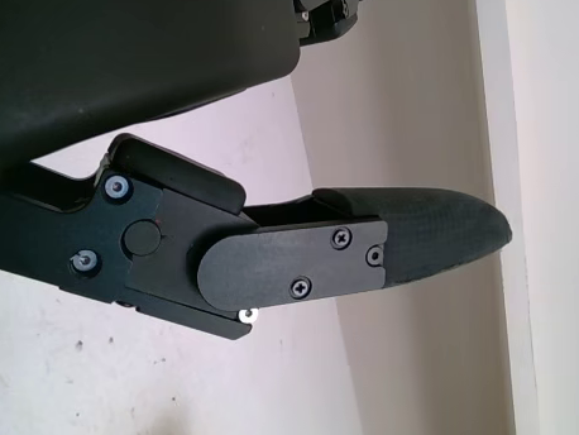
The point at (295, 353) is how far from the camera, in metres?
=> 0.507 metres
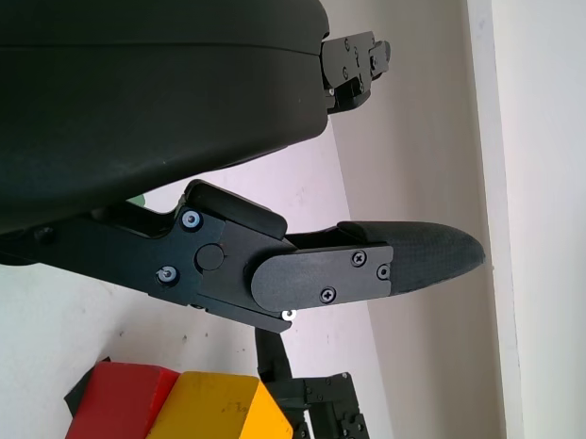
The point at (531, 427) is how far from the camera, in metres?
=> 0.675 metres
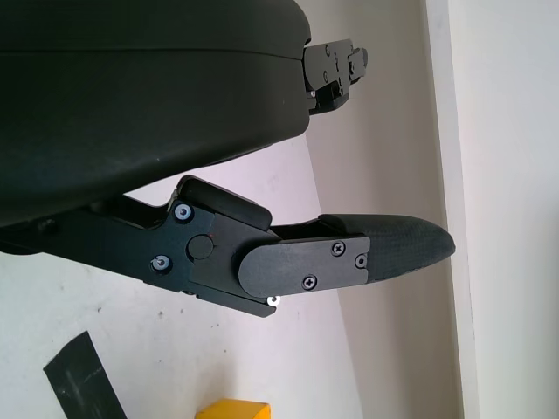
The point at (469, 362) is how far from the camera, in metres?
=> 0.630 metres
